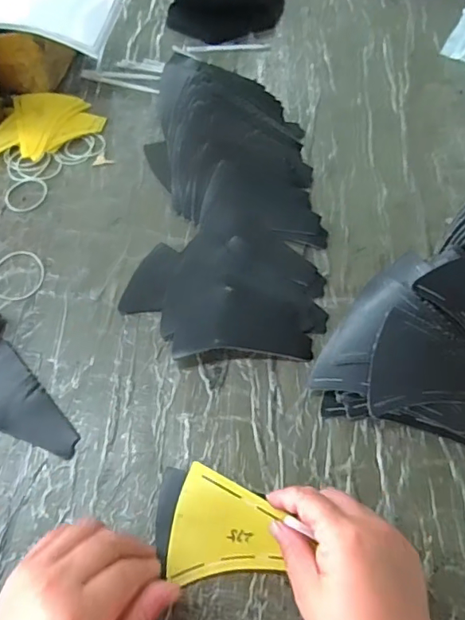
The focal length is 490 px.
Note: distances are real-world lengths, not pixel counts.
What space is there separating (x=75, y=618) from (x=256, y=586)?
142 mm

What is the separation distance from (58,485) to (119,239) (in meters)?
0.241

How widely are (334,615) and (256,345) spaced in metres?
0.213

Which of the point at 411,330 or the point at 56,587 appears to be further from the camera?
the point at 411,330

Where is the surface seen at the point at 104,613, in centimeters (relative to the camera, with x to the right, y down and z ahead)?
(-7.3, 17.2, 28.2)

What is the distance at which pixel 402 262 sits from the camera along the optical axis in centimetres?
44.2

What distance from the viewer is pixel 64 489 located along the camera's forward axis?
1.277ft

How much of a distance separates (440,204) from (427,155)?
70mm

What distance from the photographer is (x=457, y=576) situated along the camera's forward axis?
367 millimetres

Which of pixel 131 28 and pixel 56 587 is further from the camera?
pixel 131 28

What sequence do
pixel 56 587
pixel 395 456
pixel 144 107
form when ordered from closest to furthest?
pixel 56 587, pixel 395 456, pixel 144 107

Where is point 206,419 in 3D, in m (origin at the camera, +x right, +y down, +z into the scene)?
(-0.022, 0.093, 0.416)

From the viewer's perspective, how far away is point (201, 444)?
1.334 ft

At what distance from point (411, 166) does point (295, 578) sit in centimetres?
42.6

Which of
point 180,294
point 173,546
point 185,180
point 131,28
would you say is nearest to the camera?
point 173,546

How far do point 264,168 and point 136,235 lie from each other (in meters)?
0.153

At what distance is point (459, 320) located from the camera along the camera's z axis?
0.404 meters

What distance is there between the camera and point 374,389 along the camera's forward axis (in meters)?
0.395

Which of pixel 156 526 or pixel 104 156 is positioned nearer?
pixel 156 526

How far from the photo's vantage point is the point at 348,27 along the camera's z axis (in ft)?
2.093

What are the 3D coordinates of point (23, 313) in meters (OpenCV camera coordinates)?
(-0.200, 0.003, 0.457)

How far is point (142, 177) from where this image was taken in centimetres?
53.3

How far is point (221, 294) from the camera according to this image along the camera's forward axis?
1.502 ft
